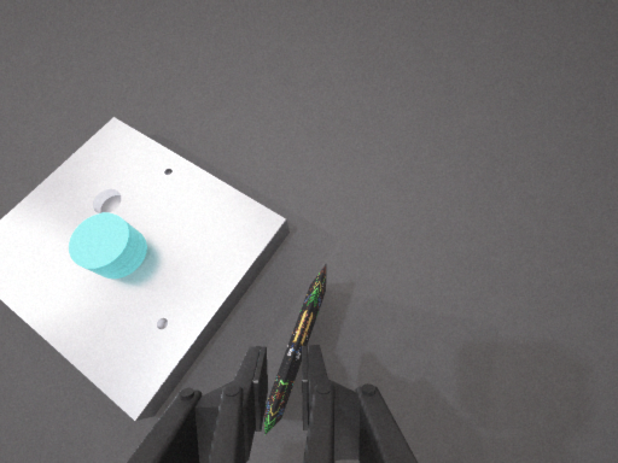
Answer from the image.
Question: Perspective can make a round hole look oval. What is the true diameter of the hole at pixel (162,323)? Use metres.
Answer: 0.008

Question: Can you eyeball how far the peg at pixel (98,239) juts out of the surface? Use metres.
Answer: 0.026

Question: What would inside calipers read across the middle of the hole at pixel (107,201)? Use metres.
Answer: 0.023

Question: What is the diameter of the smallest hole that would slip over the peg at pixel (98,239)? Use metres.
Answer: 0.041

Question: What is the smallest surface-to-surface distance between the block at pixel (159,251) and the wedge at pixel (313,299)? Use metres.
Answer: 0.039

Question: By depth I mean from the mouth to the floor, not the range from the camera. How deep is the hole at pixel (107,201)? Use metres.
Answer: 0.010

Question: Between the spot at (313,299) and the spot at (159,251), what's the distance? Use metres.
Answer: 0.132

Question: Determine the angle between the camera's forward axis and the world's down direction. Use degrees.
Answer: 24

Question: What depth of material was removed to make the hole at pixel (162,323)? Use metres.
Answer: 0.010

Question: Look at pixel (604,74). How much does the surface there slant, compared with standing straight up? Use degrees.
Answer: 90

